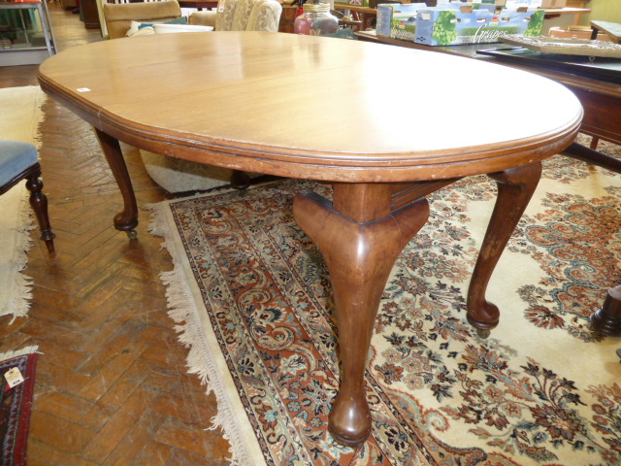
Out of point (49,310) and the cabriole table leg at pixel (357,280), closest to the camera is the cabriole table leg at pixel (357,280).
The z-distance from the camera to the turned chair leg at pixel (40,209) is 2.39 metres.
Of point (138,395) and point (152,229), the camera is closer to point (138,395).
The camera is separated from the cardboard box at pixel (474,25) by 2.32 metres.
